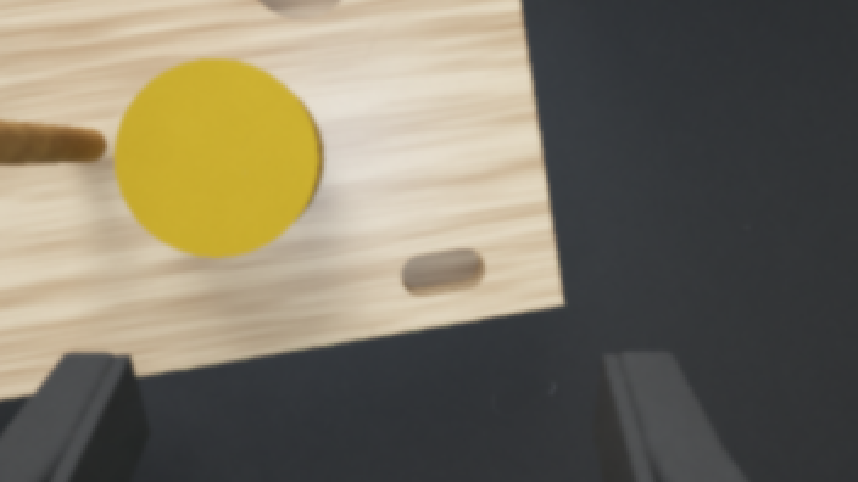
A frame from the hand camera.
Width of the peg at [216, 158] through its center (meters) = 0.035
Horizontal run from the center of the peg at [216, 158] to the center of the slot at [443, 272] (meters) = 0.048
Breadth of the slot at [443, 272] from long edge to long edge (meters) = 0.009
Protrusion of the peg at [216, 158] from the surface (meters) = 0.025
